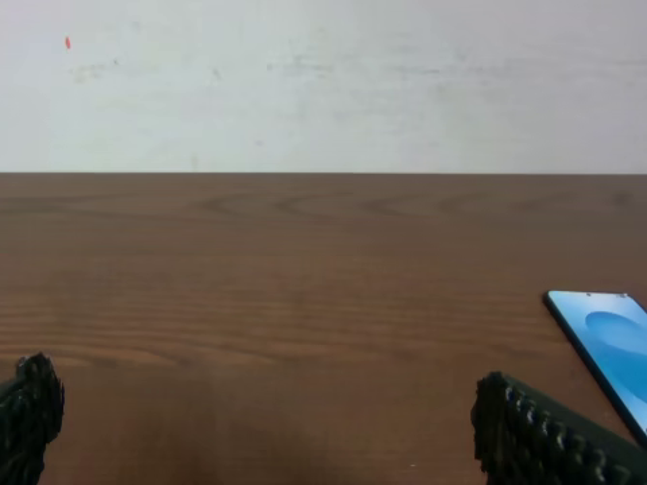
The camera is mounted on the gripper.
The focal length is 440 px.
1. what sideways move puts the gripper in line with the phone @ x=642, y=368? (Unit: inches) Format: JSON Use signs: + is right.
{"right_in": 10.4}
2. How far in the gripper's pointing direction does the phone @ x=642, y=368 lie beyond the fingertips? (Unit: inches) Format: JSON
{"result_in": 6.6}
